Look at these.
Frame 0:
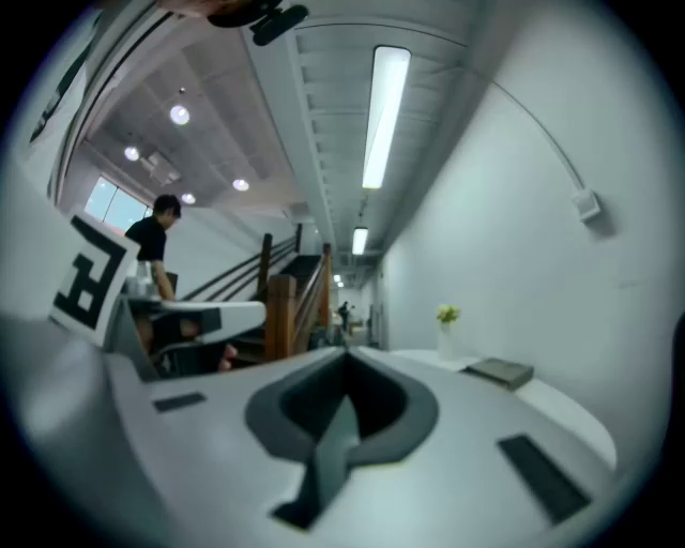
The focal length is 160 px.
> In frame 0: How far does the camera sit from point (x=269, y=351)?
0.95 meters.
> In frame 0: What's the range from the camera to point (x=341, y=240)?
3.80 meters.
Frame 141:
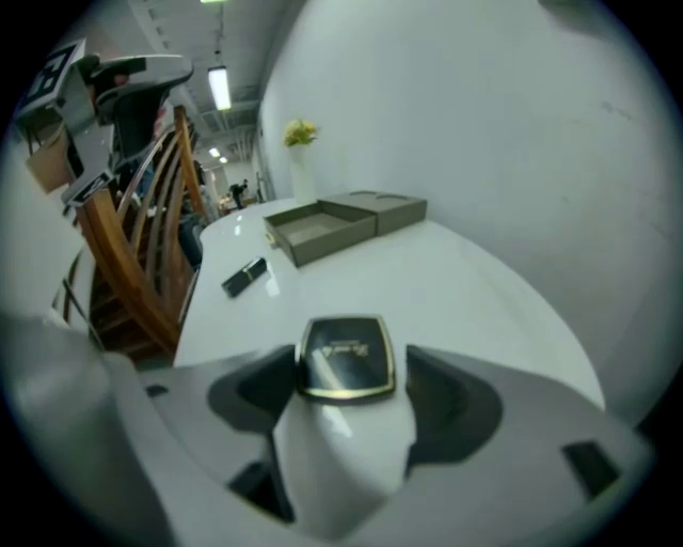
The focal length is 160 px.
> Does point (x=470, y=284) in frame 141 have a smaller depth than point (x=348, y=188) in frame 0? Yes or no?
Yes.
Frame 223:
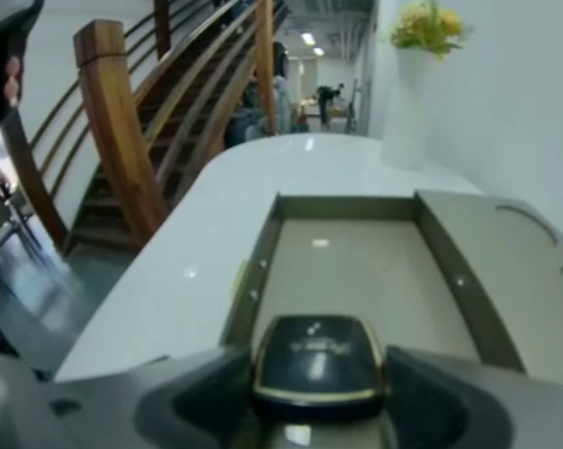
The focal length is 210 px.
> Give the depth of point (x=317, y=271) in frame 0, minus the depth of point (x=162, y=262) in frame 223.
2.08 meters.
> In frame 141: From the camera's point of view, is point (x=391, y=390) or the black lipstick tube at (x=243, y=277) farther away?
The black lipstick tube at (x=243, y=277).
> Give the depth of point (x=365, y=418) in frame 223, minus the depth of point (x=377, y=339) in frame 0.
-4.27 meters.
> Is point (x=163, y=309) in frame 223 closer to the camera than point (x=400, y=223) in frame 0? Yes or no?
Yes.
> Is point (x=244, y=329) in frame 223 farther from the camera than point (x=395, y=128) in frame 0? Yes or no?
No.
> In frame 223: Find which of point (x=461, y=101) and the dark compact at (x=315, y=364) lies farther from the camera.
Point (x=461, y=101).
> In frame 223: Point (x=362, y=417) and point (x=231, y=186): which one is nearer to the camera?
Point (x=362, y=417).
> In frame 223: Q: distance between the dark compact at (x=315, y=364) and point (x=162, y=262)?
0.21 meters.
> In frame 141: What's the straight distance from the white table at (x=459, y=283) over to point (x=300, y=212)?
0.41 meters.
